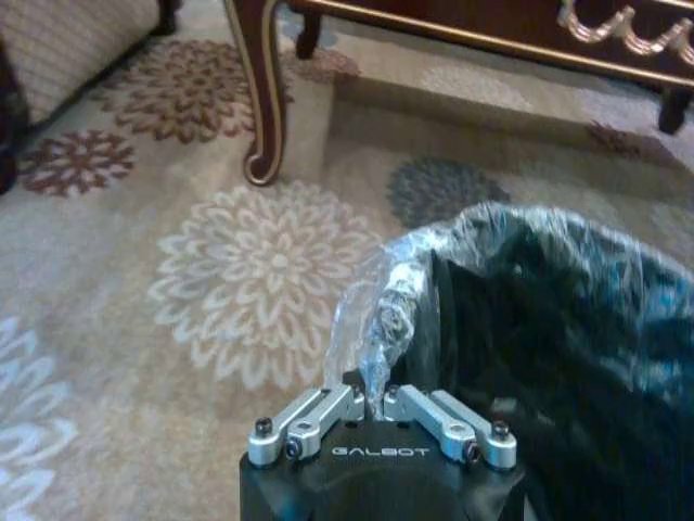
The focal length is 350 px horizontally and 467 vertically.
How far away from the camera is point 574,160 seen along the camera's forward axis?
1.13 meters

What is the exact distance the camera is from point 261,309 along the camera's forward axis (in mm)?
601

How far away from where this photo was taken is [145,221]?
2.245 feet

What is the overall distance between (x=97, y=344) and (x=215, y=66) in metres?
0.84

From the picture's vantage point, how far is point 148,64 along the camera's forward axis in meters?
1.07

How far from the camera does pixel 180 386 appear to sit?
50.1 centimetres

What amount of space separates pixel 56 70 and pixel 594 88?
78.54 inches

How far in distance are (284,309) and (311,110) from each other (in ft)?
2.02

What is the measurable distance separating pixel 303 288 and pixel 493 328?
0.45 m

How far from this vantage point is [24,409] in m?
0.45

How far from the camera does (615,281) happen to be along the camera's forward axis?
21.0cm

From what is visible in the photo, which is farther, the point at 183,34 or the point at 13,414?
the point at 183,34

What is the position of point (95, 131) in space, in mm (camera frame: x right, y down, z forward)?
(-609, -230, 833)

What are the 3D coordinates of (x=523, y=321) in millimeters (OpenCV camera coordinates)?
(112, 30, 229)

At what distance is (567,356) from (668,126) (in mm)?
1707

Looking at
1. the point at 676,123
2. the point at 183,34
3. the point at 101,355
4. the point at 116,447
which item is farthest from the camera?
the point at 676,123

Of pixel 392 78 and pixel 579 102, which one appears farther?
pixel 579 102

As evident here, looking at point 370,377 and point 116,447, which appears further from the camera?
point 116,447

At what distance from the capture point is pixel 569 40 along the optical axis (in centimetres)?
64.0

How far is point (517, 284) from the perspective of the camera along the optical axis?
8.78 inches

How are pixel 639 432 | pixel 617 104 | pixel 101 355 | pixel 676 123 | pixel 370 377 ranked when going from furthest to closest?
pixel 617 104
pixel 676 123
pixel 101 355
pixel 639 432
pixel 370 377

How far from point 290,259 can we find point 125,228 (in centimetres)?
31.5

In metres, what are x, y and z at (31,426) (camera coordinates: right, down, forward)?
(-0.404, 0.157, 0.442)
